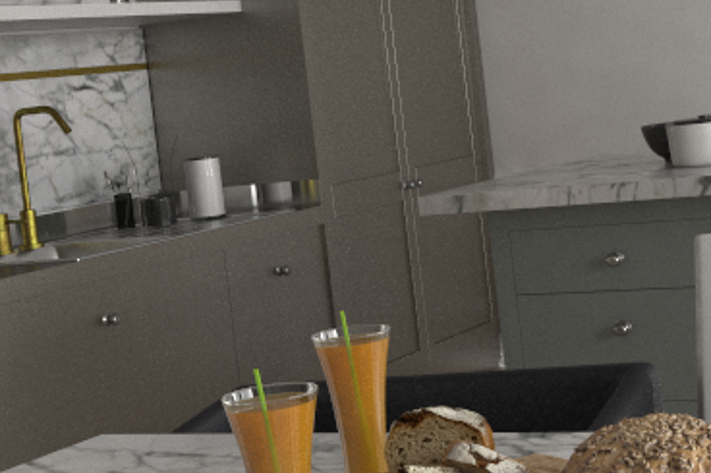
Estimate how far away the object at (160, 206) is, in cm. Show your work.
Endpoints: (113, 199), (223, 185)
Real size ~ 29.3 cm
Size in pixels = sqrt((223 - 113)**2 + (199 - 185)**2) = 111 px
Focal length ~ 1710 px
Depth = focal length * real size / size in pixels = 1710 * 29.3 / 111 = 451.4 cm
